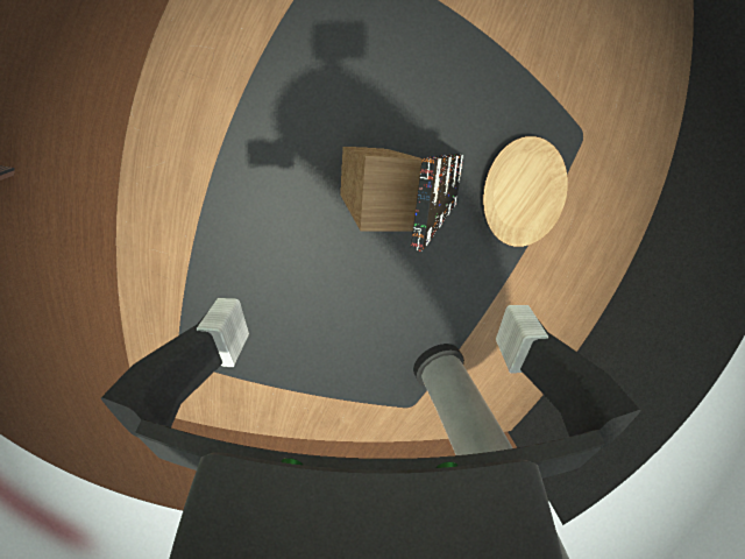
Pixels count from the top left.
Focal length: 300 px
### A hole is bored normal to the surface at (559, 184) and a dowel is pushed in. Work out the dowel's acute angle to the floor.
61 degrees

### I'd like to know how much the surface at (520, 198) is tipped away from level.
0 degrees

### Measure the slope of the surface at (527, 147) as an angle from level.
28 degrees

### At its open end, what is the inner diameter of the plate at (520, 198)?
0.16 meters

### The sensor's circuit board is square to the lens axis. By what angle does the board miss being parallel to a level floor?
31 degrees

